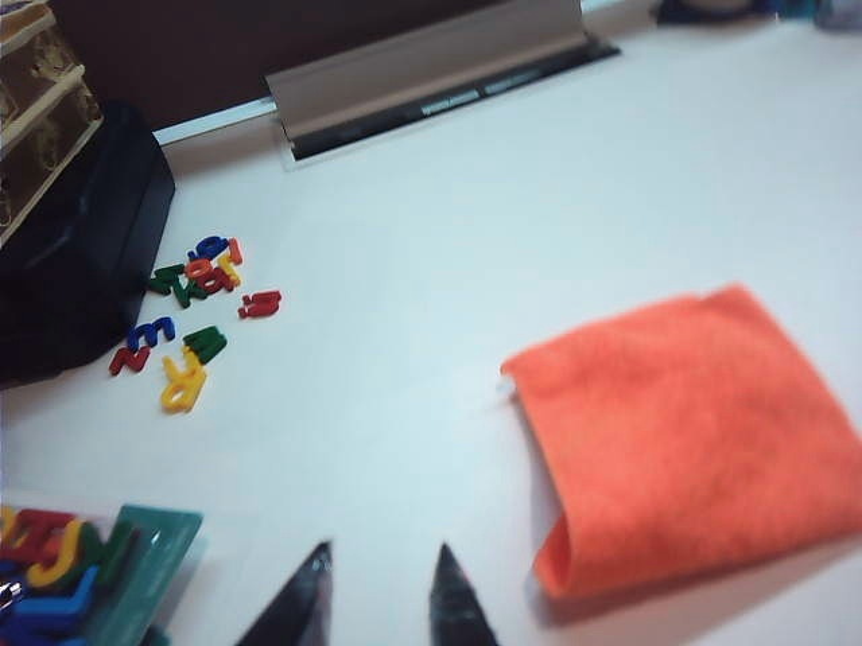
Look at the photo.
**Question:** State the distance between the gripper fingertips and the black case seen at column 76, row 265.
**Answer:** 402 mm.

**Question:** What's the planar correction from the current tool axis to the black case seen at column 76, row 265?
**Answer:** Left 239 mm, down 85 mm.

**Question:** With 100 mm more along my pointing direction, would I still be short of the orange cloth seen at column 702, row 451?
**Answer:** Yes.

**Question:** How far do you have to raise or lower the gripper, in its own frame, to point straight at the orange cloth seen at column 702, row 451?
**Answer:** Down 98 mm.

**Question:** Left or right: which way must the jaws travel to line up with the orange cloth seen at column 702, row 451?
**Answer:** Right.

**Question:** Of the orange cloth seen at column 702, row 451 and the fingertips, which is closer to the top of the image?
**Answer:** The orange cloth seen at column 702, row 451.

